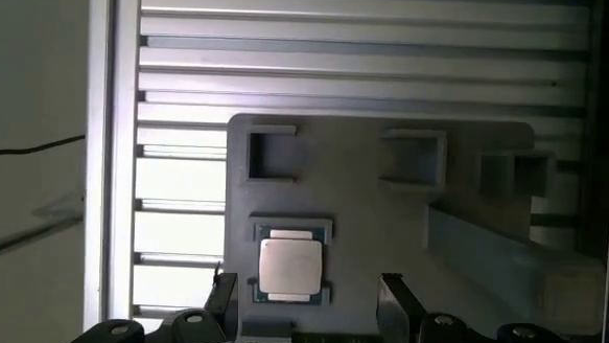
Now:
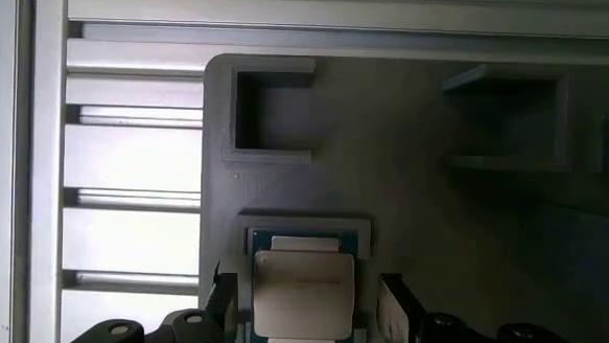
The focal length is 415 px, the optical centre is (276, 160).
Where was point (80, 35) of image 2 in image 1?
[145, 99]
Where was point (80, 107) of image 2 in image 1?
[144, 145]
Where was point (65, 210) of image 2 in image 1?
[136, 213]
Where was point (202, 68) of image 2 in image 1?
[225, 122]
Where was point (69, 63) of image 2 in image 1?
[138, 117]
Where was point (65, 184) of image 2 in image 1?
[136, 196]
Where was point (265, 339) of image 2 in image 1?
[266, 294]
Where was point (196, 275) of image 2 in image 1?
[222, 256]
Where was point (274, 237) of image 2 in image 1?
[272, 231]
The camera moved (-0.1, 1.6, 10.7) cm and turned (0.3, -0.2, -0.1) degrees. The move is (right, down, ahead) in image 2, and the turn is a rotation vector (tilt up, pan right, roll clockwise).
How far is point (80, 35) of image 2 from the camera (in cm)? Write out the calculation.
Match in image 1: (145, 99)
Lens distortion: small
Without the rotation = (145, 99) rotated by (-0.3, 0.2, 0.1) degrees = (147, 101)
Disparity in x = 147 - 80 = 67 px
Pixels from centre = 147 - 276 = -129 px
Depth = (focal length * move right - pixels from centre * move ahead) / disparity = (415 * (-0.1) - (-129) * 10.7) / 67 = (-41.5 - (-1380.3)) / 67 = 1338.8 / 67 = 20.0 cm
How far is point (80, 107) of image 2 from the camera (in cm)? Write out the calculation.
Match in image 1: (144, 145)
Lens distortion: small
Without the rotation = (144, 145) rotated by (-0.3, 0.2, 0.1) degrees = (146, 147)
Disparity in x = 146 - 80 = 66 px
Pixels from centre = 146 - 276 = -130 px
Depth = (focal length * move right - pixels from centre * move ahead) / disparity = (415 * (-0.1) - (-130) * 10.7) / 66 = (-41.5 - (-1391)) / 66 = 1349.5 / 66 = 20.4 cm
